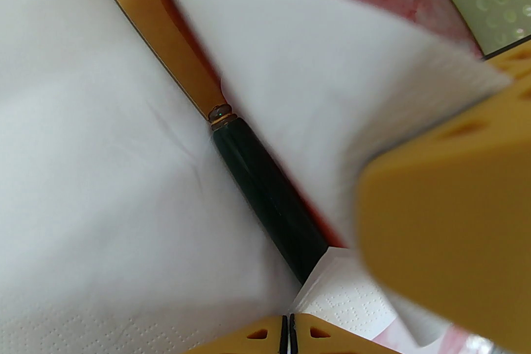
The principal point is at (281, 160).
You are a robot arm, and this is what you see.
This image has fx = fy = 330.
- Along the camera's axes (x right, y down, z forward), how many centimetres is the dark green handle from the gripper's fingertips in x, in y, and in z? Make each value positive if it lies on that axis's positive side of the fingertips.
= (0.3, -3.4, -0.3)
